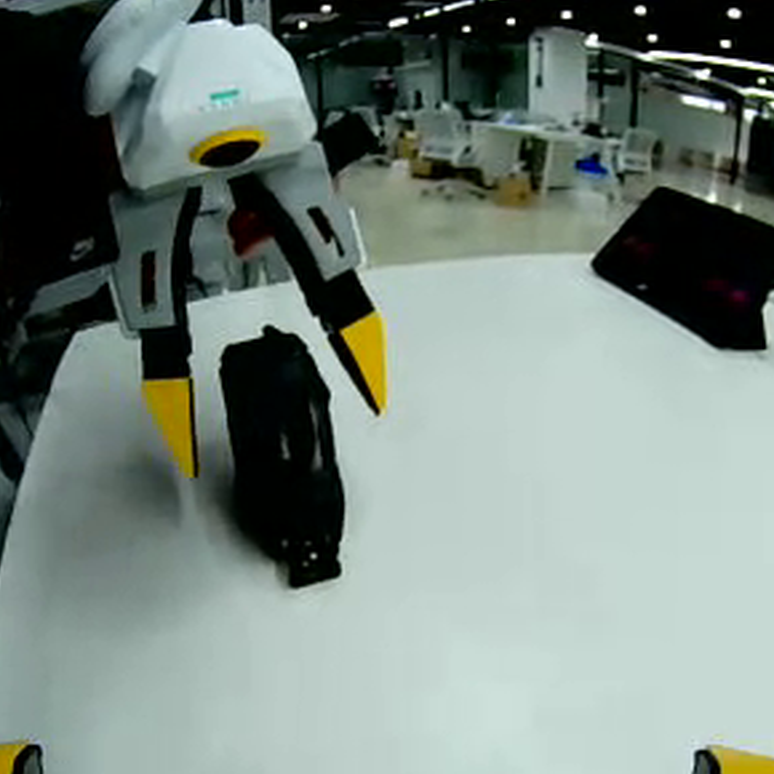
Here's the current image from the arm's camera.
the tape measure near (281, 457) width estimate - 45 mm
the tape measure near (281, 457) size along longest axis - 126 mm
